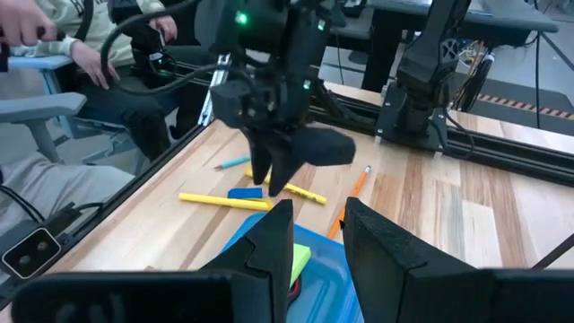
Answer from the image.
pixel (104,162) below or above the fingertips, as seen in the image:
above
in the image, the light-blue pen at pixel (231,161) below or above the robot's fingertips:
above
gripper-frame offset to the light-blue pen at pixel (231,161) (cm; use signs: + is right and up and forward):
(-11.0, -11.4, +36.0)
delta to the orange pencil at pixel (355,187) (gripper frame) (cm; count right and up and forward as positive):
(+9.3, -14.4, +32.6)
